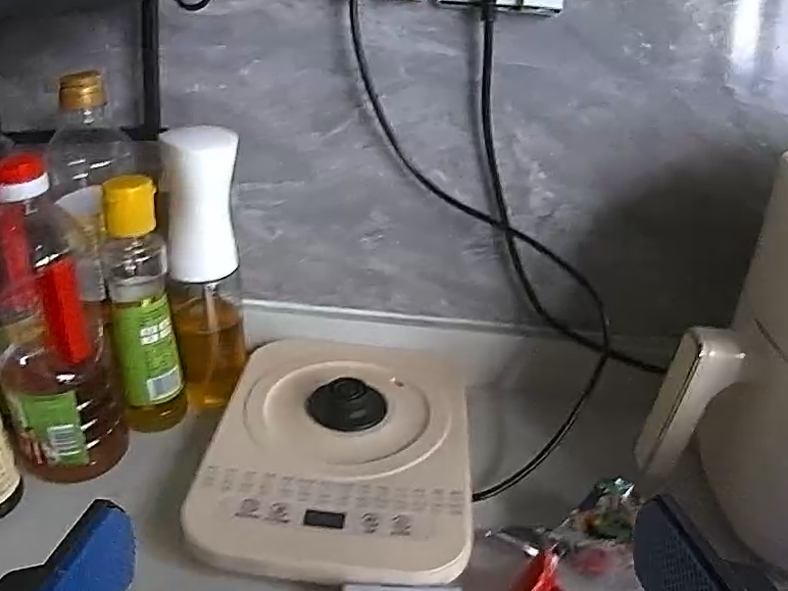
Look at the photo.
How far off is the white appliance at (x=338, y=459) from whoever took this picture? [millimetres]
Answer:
398 mm.
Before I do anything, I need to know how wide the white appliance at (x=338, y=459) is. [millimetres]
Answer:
170 mm.
